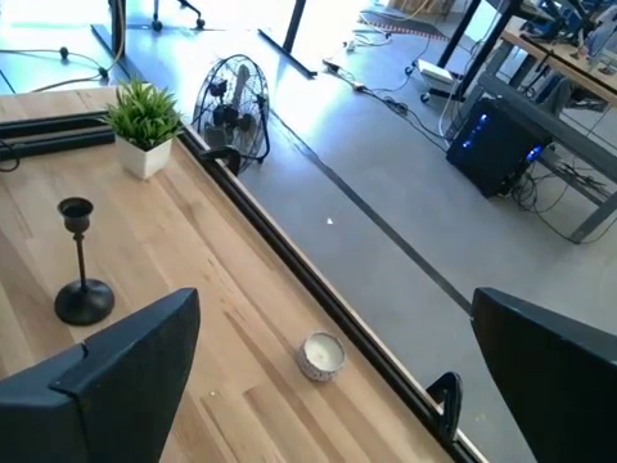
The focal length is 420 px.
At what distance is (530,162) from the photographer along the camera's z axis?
2.76 m

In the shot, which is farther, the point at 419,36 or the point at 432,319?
the point at 419,36

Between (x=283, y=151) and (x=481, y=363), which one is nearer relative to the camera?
(x=481, y=363)

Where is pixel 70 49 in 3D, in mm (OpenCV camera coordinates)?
(-1467, -1119, 2515)

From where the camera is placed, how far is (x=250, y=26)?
365.9 centimetres

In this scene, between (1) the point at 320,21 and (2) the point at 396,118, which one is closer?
(2) the point at 396,118

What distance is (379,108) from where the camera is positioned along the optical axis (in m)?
3.33

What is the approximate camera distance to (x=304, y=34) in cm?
391.3

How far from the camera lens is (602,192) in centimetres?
298.3

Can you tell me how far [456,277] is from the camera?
2.21m

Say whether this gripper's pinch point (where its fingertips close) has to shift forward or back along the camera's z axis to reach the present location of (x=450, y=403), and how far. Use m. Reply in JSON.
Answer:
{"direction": "forward", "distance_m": 0.452}

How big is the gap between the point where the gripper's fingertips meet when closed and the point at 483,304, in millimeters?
34

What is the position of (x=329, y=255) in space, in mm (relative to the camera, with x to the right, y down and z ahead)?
(102, 114, 2007)

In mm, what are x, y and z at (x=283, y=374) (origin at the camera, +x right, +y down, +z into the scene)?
(-34, 192, 557)

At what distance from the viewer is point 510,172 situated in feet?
9.07

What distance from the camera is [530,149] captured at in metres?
2.62

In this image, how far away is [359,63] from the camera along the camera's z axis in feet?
12.57

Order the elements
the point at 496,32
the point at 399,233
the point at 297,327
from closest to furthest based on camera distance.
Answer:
the point at 297,327 → the point at 399,233 → the point at 496,32

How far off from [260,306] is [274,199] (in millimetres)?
1562

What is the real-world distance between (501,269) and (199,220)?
2135mm

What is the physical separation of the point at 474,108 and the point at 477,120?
0.08 m

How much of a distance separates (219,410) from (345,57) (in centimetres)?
381.5

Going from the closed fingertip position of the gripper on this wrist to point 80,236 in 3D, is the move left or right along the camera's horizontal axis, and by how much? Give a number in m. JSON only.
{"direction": "left", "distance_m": 0.253}

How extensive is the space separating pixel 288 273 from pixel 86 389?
62.5 centimetres

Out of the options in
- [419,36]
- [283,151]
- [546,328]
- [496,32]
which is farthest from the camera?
[419,36]

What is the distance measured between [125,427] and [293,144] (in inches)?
101.60

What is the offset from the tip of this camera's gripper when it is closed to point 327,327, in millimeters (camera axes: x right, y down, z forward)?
(18, 127, 522)
